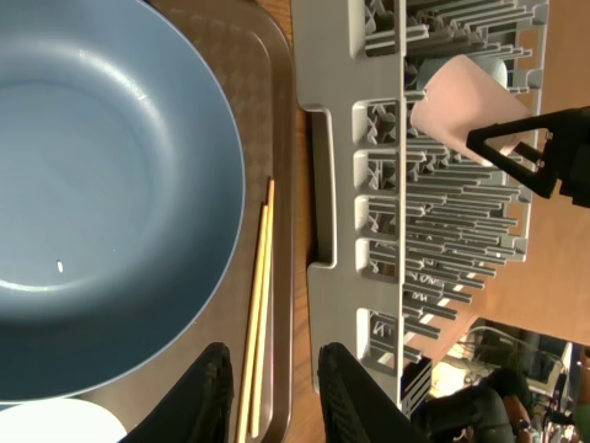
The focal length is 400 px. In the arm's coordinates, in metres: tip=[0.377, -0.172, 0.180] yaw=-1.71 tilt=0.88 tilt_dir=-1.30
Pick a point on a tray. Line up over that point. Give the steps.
Tray: at (231, 30)
Going straight down, the gripper lands at: (27, 248)
Error right in the image ≈ 0.144 m
Error up in the image ≈ 0.146 m
Image right, in the arm's axes = (cos(yaw), sin(yaw)) = (cos(-1.71), sin(-1.71)) = (-0.139, -0.990)
Image up, in the arm's axes = (-sin(yaw), cos(yaw)) = (0.990, -0.139)
Move = error right * image right + error up * image up = 0.144 * (-0.139, -0.990) + 0.146 * (0.990, -0.139) = (0.125, -0.163) m
Goal = tip + move = (0.377, -0.172) + (0.125, -0.163) = (0.502, -0.335) m
Distance to move = sqrt(0.125^2 + (-0.163)^2) = 0.205 m
Already lined up (within 0.02 m)? 0.205 >= 0.02, so no
